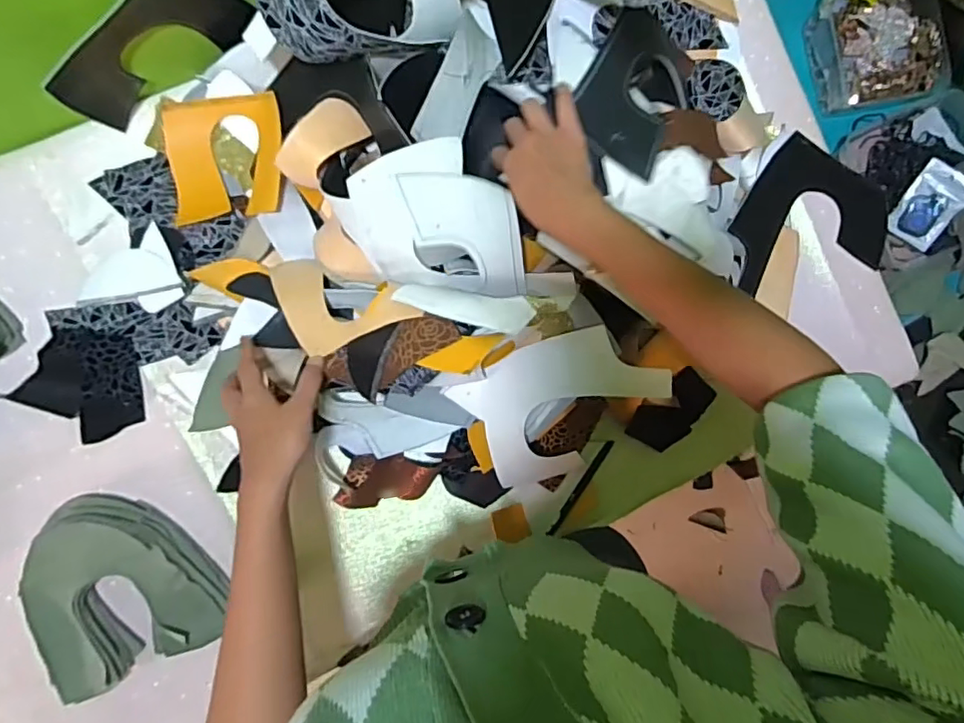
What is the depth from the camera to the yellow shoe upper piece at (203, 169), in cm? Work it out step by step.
Edges: (236, 96), (254, 216)
Actual size parallel to the image plane ≈ 11.6 cm
Size in pixels = √((254 - 236)² + (216 - 96)²) = 121 px
Focal length ≈ 580 px
Depth = focal length × actual size / size in pixels = 580 × 11.6 / 121 = 55.6 cm
